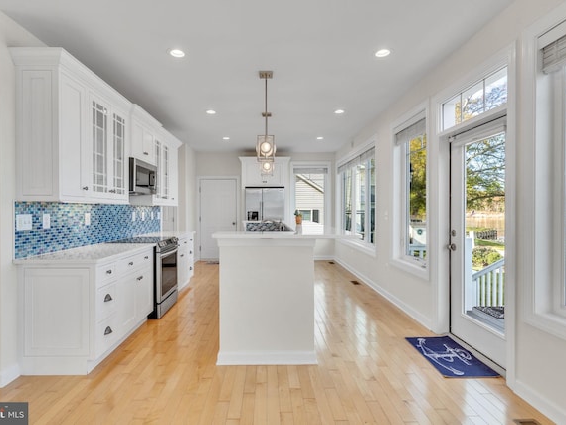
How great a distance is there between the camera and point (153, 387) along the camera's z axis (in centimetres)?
233

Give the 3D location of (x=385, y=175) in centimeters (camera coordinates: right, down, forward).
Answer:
(148, -53, 473)

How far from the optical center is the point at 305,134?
6242 millimetres

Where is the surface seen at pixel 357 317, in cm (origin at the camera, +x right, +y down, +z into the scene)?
(88, 124, 387)

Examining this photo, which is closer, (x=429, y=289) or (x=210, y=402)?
(x=210, y=402)

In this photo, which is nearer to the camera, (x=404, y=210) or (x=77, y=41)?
(x=77, y=41)

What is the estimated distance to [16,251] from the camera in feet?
7.99

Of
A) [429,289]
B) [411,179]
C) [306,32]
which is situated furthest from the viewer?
[411,179]

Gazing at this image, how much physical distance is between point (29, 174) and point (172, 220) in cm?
420

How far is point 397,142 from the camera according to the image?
4.34 m

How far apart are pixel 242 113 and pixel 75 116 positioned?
2479 millimetres

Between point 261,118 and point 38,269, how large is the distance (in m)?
3.59

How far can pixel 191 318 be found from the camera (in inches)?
150

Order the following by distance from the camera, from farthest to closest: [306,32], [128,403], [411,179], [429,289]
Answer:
[411,179] → [429,289] → [306,32] → [128,403]

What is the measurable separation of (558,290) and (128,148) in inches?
161

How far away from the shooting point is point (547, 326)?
203 centimetres

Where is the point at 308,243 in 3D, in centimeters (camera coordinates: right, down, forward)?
(22, 26, 275)

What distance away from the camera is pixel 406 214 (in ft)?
14.3

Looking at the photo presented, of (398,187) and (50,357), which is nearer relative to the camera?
(50,357)

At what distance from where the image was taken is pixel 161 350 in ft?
9.65

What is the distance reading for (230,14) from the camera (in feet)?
7.76

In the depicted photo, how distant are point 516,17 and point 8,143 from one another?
374 centimetres

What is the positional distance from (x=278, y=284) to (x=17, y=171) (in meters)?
2.19
